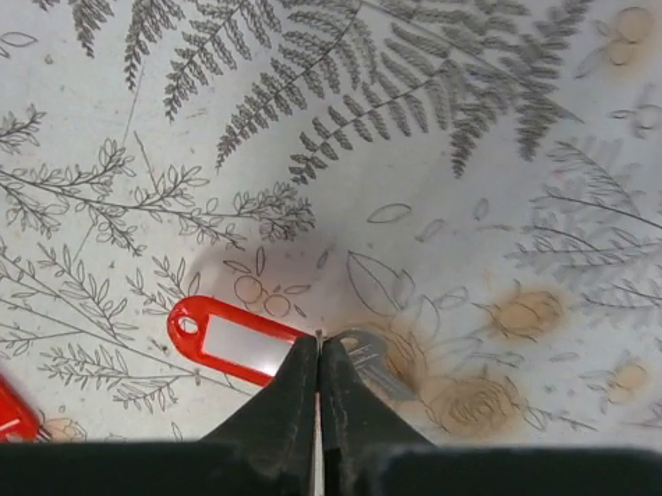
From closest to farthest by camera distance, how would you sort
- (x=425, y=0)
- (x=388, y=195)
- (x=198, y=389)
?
(x=425, y=0) → (x=388, y=195) → (x=198, y=389)

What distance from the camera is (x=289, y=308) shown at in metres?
0.173

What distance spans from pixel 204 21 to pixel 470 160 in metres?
0.079

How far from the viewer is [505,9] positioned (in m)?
0.137

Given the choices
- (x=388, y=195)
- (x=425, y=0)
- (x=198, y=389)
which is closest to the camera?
(x=425, y=0)

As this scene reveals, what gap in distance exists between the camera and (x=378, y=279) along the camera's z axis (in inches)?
6.60

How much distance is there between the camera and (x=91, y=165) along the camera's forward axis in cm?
15.6

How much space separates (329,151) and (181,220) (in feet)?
0.159

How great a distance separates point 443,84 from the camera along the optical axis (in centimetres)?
14.5

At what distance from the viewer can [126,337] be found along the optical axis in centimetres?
17.9

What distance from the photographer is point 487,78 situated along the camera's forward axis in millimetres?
144

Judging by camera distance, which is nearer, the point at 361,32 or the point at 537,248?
the point at 361,32

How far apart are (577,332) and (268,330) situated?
99 mm

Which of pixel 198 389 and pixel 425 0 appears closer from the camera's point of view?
pixel 425 0

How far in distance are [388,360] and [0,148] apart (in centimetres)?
13.3

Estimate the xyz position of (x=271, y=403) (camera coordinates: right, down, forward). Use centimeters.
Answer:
(-1.0, 2.7, 9.4)

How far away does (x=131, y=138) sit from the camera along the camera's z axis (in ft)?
0.500

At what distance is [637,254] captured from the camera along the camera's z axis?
162 millimetres

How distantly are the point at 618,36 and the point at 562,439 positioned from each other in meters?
0.132

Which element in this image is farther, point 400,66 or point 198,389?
point 198,389

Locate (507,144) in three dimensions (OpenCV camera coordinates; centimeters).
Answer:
(4.8, -2.8, 15.0)

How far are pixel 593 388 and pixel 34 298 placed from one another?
0.187 meters

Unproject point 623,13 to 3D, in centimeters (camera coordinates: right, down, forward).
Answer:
(7.2, -5.7, 13.7)
